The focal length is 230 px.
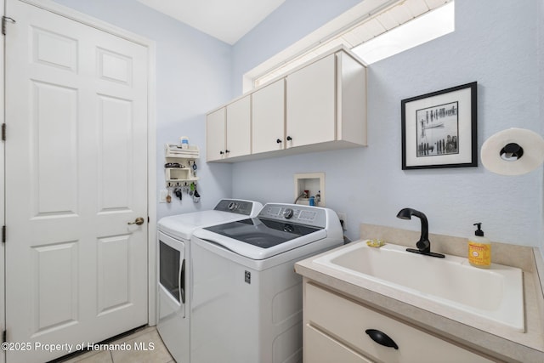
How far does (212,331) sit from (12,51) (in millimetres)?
2193

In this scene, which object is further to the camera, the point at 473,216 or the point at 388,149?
the point at 388,149

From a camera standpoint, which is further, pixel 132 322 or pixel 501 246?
pixel 132 322

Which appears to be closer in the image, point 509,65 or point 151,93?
point 509,65

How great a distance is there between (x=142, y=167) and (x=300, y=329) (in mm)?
1776

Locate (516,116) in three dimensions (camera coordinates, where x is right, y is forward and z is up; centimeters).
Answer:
(108, 100, 29)

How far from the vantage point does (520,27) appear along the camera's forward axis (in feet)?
3.28

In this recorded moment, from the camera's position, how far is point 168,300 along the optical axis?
1723 millimetres

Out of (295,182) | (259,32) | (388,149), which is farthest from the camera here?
(259,32)

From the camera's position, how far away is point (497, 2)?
41.8 inches

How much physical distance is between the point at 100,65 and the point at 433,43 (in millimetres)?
2328

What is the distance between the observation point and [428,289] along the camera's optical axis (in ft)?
3.66

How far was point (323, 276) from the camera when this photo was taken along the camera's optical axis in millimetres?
945

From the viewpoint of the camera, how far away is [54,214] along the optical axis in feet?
5.38

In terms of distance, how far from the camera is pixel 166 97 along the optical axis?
85.0 inches

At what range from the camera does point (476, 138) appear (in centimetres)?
109

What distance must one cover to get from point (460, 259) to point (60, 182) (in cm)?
253

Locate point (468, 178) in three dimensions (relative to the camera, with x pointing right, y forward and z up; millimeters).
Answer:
(973, 1124, 13)

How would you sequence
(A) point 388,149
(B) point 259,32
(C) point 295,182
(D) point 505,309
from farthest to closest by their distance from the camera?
(B) point 259,32, (C) point 295,182, (A) point 388,149, (D) point 505,309

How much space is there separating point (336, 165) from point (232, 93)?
1661mm

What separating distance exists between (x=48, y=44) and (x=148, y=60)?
0.66 metres

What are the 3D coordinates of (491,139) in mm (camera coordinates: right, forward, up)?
(719, 744, 136)

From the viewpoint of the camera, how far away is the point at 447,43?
1191mm
